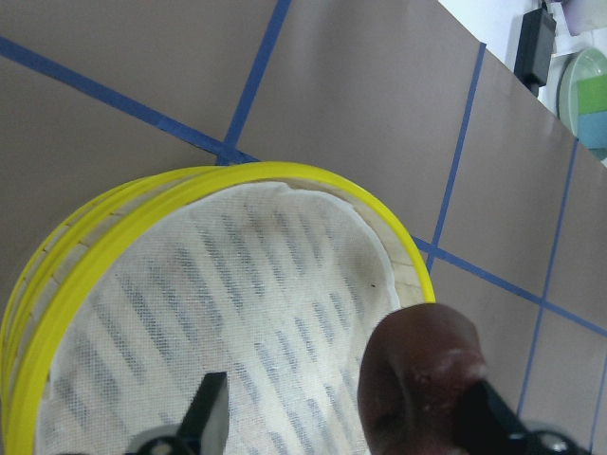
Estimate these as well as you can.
required vertical gripper shift to the reddish-brown bun, wrist frame (centimetres; positive means up): +1.3
gripper lateral delta to the reddish-brown bun (centimetres; positive means right): +2.8
